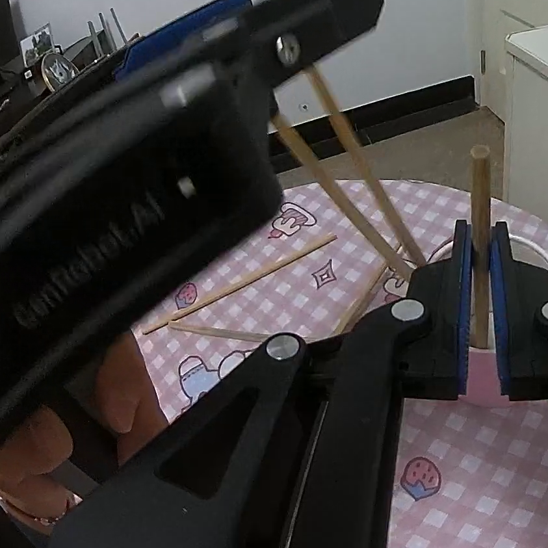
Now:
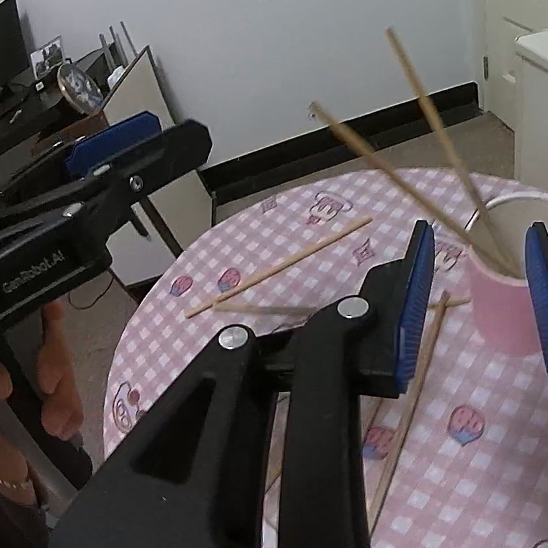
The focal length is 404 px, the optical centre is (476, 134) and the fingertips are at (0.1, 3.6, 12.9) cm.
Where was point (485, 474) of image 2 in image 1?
[440, 532]
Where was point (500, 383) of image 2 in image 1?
[461, 436]
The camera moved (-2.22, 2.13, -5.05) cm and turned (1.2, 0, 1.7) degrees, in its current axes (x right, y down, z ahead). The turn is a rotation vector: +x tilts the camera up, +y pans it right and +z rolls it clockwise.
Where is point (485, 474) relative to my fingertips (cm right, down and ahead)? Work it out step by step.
In image 1: (440, 532)
Lens distortion: too large to triangulate
Estimated depth ~ 20.3 cm
Right of the camera ~ 0.6 cm
Down from the camera ~ 23.4 cm
Offset = (right, down, depth) - fingertips = (0.6, 23.4, 20.3) - (0.1, 3.6, 12.9) = (0.5, 19.8, 7.4) cm
Between the fingers? no
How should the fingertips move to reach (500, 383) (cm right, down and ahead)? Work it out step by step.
In image 1: (461, 436)
Lens distortion: too large to triangulate
Estimated depth ~ 26.6 cm
Right of the camera ~ 1.8 cm
Down from the camera ~ 19.0 cm
Offset = (right, down, depth) - fingertips = (1.8, 19.0, 26.6) - (0.1, 3.6, 12.9) = (1.7, 15.4, 13.7) cm
Between the fingers? no
